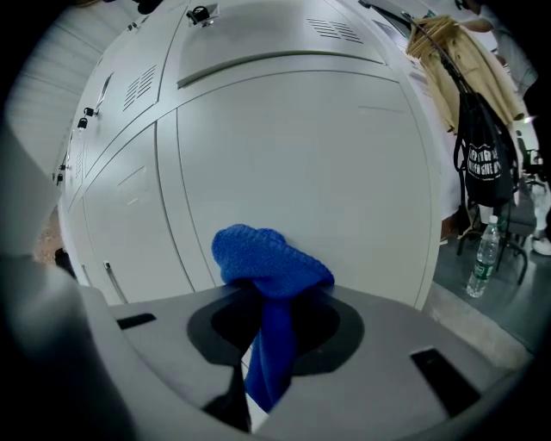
### Is there a blue cloth in view?
yes

### What is the distance between the camera and the point at <335, 248>? In centimetres, please. Roughly is fine.
about 11 cm

### Camera-to-pale grey locker door at <301, 155> range? In centimetres, please. Roughly is fine. If it isn't there, say 'n/a'.
about 10 cm

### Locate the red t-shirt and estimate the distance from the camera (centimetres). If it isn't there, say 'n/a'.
n/a

